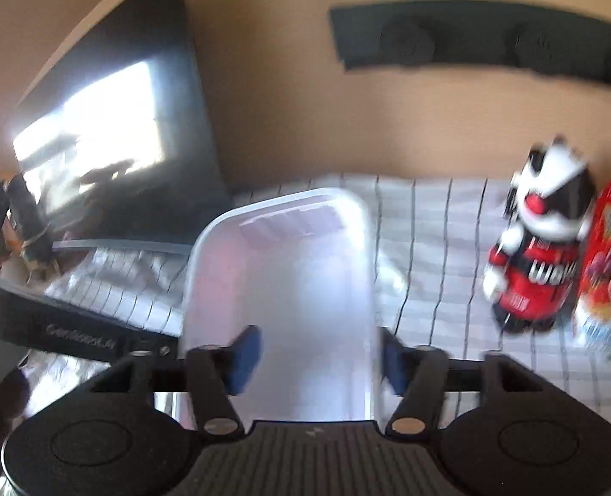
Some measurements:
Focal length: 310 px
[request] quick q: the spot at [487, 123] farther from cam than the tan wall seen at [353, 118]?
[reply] No
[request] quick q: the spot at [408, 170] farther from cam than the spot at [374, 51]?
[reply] Yes
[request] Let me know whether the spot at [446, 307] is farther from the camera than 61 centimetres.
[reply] No
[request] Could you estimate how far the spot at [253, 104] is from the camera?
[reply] About 43.0 centimetres
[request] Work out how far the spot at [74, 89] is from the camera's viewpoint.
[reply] About 39.5 centimetres
